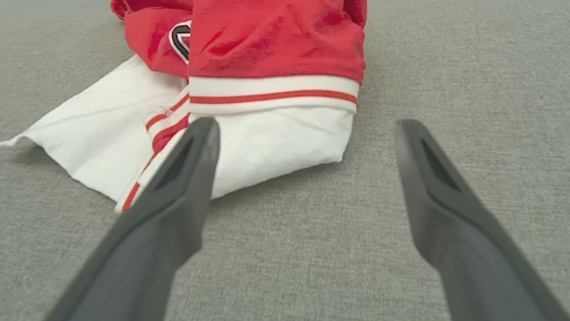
Camera-to-point at (325, 21) range (cm)? The point at (325, 21) is at a depth of 23.2 cm.
Less than 40 cm from the camera: is that where the point at (341, 154) is? (Y/N) Y
please estimate depth for the point at (107, 158)
In cm, please. The z-distance from the camera to the point at (107, 158) is 26.3 cm.
What's the depth of the point at (179, 179) in this frame (cm)? The point at (179, 179) lies at roughly 8.9 cm from the camera.
Tell me the distance between the camera and the point at (347, 99). In cm, please. From the viewpoint of this photo, the point at (347, 99) is 22.8 cm away.
i need the depth for the point at (295, 291)
In cm, please. Along the camera's viewing axis, the point at (295, 291) is 19.4 cm out.
What distance separates the point at (230, 268) from the camera (cm)? The estimated depth of the point at (230, 268) from the camera is 20.5 cm.
